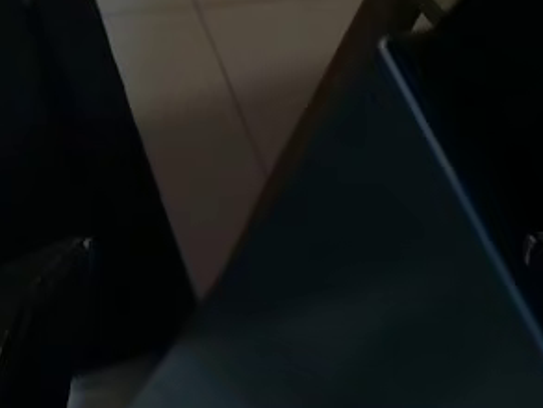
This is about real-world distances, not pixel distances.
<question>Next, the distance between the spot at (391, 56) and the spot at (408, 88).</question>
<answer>1.0 cm</answer>
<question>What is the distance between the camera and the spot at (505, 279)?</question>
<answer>19.7 cm</answer>
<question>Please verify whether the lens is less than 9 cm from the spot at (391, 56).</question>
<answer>no</answer>
